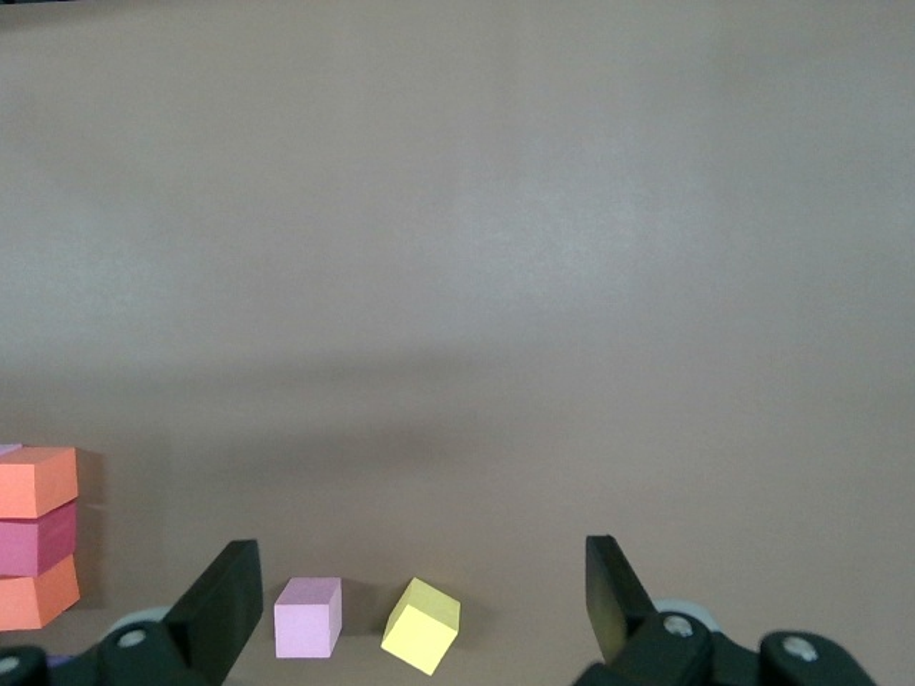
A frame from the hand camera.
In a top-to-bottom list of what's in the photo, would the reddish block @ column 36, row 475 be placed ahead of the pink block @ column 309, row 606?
yes

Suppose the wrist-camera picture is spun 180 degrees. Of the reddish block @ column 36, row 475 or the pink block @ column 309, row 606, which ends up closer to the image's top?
the pink block

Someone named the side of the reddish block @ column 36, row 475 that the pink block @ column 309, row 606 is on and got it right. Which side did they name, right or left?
right

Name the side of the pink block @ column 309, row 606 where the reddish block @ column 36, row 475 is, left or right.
left

